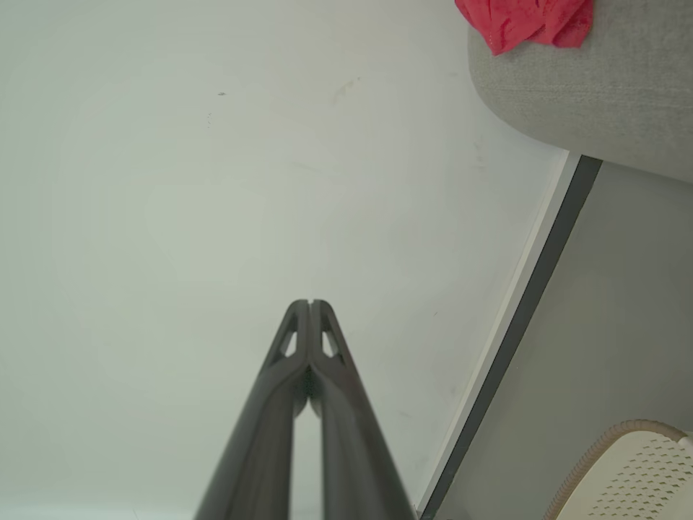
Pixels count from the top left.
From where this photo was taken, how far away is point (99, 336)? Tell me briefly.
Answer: Roughly 61 cm.
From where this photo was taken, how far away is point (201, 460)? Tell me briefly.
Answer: Roughly 77 cm.
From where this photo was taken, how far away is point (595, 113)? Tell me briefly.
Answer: Roughly 24 cm.
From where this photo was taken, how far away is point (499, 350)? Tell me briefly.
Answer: Roughly 72 cm.
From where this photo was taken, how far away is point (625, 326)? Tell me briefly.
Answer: Roughly 54 cm.
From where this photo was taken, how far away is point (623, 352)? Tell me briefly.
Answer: Roughly 53 cm.
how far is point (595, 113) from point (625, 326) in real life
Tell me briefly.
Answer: Estimated: 44 cm.
